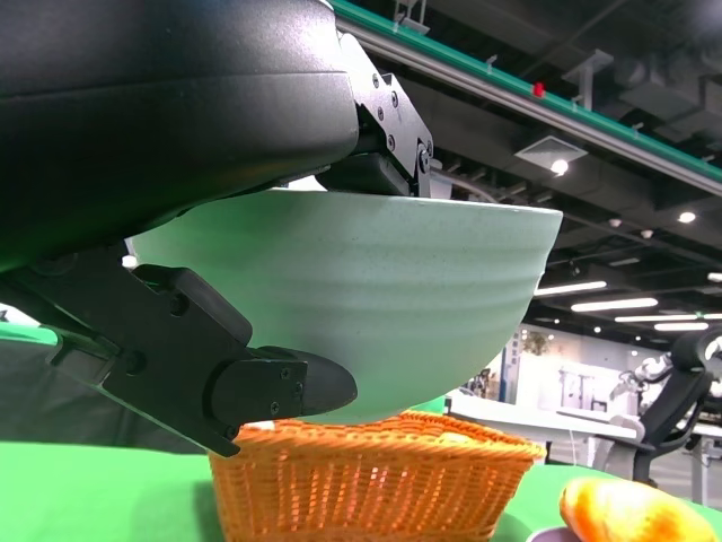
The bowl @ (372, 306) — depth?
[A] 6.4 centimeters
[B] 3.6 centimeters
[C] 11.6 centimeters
[C]
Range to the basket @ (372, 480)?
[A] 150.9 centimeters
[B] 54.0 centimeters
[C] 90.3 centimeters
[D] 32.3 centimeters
[D]
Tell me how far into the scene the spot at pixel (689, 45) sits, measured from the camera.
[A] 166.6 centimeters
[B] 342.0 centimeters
[B]
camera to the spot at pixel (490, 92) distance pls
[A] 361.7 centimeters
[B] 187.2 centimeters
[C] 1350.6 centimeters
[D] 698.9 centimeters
[A]
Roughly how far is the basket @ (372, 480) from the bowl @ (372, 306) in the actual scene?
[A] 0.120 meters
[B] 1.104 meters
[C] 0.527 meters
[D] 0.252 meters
[D]
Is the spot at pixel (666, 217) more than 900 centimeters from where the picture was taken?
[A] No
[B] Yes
[A]
